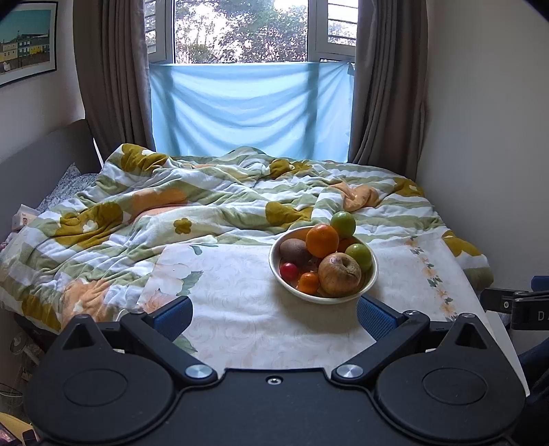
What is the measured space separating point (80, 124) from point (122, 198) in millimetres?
837

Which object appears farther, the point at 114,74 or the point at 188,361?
the point at 114,74

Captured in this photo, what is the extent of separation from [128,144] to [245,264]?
3.362ft

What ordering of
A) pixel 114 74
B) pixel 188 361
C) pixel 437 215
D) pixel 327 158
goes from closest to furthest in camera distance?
1. pixel 188 361
2. pixel 437 215
3. pixel 114 74
4. pixel 327 158

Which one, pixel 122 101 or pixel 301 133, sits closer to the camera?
pixel 122 101

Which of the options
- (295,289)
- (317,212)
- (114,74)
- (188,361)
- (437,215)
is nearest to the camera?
(188,361)

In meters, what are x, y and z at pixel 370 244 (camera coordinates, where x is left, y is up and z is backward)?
(-0.216, -0.010, -0.554)

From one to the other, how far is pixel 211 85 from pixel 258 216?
1.023 metres

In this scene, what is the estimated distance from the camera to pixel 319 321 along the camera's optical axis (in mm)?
378

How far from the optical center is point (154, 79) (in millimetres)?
1255

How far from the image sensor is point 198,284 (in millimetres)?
435

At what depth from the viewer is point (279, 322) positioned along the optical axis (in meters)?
0.376

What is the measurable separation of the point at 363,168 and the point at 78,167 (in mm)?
1672

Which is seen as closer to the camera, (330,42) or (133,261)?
(133,261)

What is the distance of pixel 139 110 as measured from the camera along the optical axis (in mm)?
1225

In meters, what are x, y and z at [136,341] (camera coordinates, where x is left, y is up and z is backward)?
(0.049, -0.036, -0.075)

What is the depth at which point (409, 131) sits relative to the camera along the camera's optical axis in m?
1.294

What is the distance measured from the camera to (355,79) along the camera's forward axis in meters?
1.199

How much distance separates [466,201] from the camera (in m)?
0.916

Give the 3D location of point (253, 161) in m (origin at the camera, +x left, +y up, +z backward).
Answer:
(0.107, 0.396, -1.263)

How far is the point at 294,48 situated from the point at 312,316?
4.987 ft

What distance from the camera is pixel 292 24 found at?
1.122m

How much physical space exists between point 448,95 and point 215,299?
136.8cm
